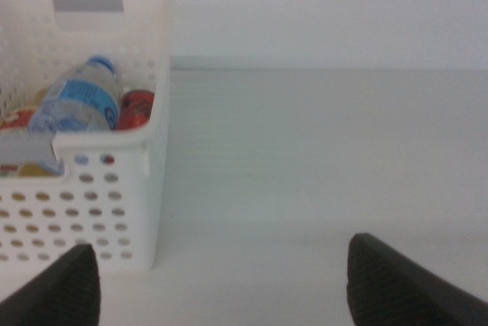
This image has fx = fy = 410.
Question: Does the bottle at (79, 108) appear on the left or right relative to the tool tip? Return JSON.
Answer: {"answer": "left"}

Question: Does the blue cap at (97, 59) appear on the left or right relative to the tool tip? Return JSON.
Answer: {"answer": "left"}

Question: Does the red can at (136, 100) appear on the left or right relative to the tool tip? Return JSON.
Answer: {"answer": "left"}

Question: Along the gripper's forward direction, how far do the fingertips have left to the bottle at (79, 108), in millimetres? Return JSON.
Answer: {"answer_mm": 229}

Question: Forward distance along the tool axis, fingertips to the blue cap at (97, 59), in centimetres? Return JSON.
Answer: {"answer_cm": 37.8}

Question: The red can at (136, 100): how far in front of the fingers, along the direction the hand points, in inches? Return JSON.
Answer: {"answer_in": 13.3}

